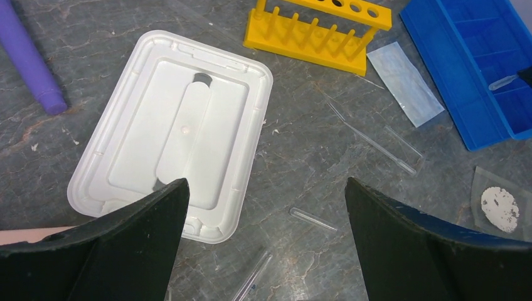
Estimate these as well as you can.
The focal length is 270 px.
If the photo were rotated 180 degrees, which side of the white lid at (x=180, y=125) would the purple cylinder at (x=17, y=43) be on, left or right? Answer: Right
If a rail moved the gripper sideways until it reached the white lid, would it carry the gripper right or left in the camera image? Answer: Left
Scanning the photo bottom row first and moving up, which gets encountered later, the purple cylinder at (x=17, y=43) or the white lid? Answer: The purple cylinder
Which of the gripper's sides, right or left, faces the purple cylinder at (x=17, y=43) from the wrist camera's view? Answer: Left
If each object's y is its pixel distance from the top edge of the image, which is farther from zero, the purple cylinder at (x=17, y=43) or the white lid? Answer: The white lid
